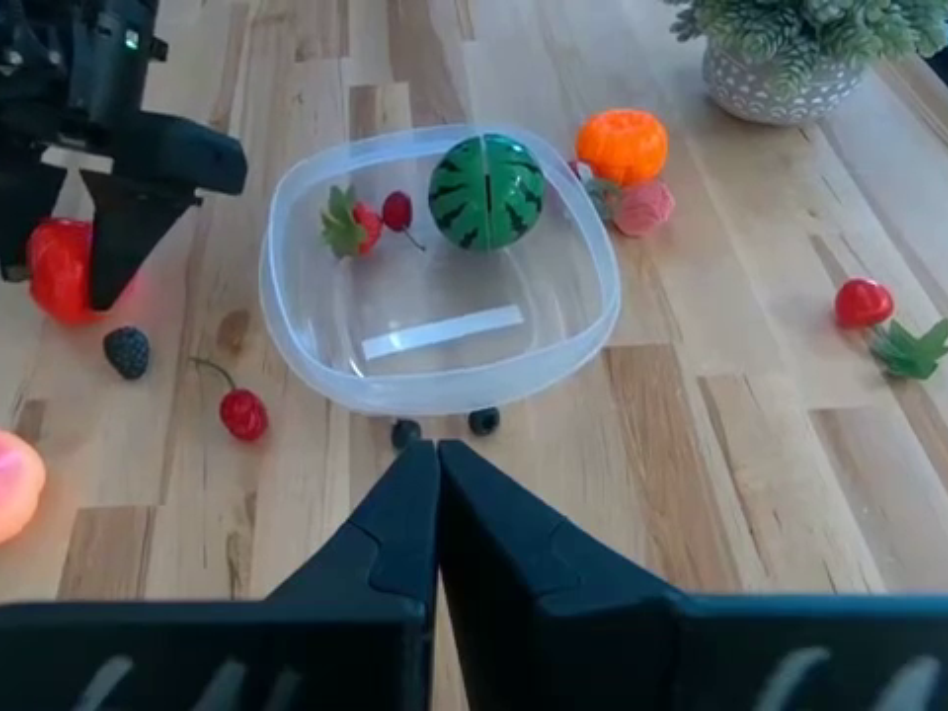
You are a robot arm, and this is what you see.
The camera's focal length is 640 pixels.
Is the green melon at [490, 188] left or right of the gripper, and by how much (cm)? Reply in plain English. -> Probably 4.5 cm to the right.
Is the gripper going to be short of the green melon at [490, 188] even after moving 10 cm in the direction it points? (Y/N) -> Y
